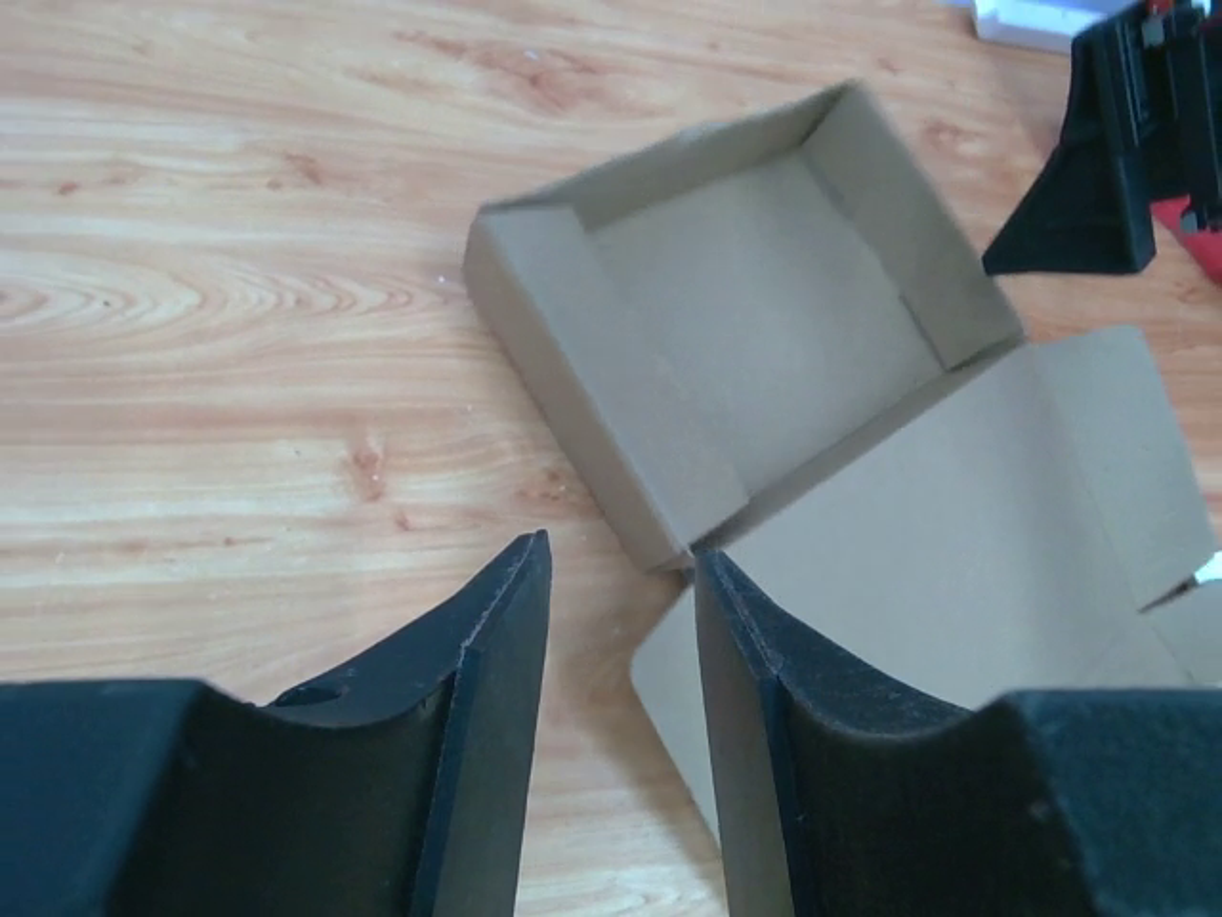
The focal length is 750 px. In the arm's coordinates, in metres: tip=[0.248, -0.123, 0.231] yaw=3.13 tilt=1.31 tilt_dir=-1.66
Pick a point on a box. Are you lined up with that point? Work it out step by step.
Box: pixel (749, 316)
Going straight down, the gripper lands at: (496, 691)
Error right in the picture ≈ 0.131 m
Error up in the picture ≈ 0.226 m
Picture right, in the arm's axes = (cos(yaw), sin(yaw)) = (cos(3.13), sin(3.13)) = (-1.000, 0.012)
Picture up, in the arm's axes = (-sin(yaw), cos(yaw)) = (-0.012, -1.000)
Move = error right × picture right + error up × picture up = 0.131 × (-1.000, 0.012) + 0.226 × (-0.012, -1.000) = (-0.134, -0.224) m
Goal = tip + move = (0.248, -0.123) + (-0.134, -0.224) = (0.114, -0.347) m
Length of the move = √((-0.134)² + (-0.224)²) = 0.261 m
Lined up (within 0.02 m)? 0.261 ≥ 0.02, so no
